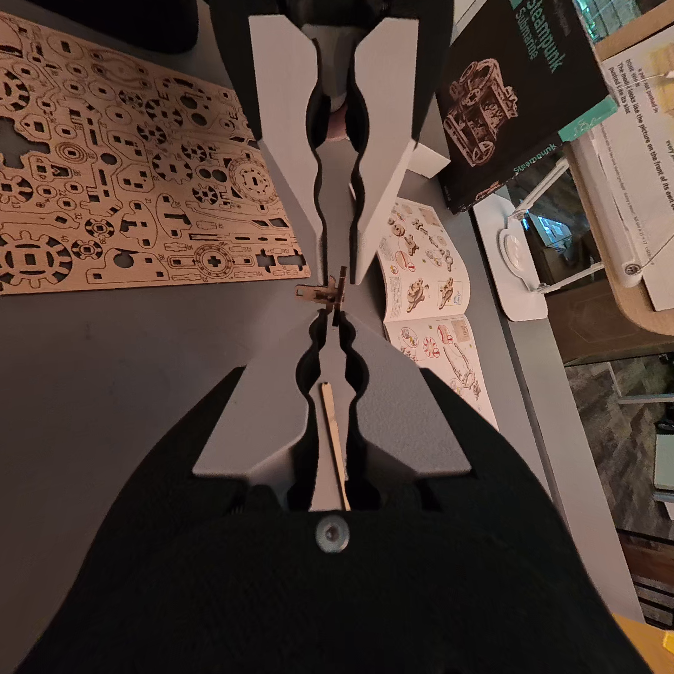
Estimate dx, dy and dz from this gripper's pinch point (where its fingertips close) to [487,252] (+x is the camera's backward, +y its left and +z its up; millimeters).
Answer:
(-267, -225, 112)

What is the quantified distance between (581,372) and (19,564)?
132.83 inches

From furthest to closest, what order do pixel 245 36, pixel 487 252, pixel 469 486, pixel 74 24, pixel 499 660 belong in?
pixel 487 252
pixel 74 24
pixel 245 36
pixel 469 486
pixel 499 660

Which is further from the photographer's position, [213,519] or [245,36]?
[245,36]

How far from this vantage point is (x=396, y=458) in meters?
0.066

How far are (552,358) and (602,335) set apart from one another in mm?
2264

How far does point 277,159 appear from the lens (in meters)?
0.116

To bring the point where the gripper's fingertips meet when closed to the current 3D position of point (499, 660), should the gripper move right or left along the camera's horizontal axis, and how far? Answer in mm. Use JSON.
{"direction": "right", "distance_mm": 23}

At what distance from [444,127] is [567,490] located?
0.527m

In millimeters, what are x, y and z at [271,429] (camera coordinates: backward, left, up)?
(-74, 17, -24)

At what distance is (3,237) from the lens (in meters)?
0.137

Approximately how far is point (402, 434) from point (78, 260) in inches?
7.33

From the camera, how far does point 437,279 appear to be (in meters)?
0.306

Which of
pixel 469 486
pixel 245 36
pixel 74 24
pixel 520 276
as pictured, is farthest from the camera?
pixel 520 276

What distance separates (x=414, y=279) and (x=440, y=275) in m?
0.045

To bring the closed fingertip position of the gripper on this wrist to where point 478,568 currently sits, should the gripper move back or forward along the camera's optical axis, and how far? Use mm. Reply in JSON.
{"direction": "back", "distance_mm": 107}

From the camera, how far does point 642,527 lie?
8.046ft

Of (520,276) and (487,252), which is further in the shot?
(520,276)

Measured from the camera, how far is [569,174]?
12.358 feet

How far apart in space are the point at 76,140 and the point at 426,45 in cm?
19.3

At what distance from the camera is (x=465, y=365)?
1.067 ft

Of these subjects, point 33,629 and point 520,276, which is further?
point 520,276

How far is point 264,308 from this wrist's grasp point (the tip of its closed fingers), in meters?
0.075

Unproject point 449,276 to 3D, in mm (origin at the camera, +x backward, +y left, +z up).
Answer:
(-320, -127, 68)

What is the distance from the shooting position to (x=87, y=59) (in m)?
0.177

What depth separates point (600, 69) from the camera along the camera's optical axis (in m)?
0.257

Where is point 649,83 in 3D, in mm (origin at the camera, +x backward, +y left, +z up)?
(-297, -328, 266)
